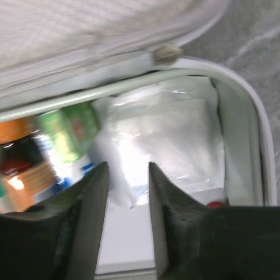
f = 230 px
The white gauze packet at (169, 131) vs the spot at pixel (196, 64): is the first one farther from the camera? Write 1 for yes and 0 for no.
1

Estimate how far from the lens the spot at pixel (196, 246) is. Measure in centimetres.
Around 3.3 cm.

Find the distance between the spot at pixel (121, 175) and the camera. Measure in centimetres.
Around 21.7 cm.

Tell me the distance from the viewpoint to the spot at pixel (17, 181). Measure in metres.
Around 0.177 m.

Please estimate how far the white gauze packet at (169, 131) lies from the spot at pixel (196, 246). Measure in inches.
Around 6.6 in.

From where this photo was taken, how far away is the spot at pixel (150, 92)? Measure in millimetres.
Around 189 mm.

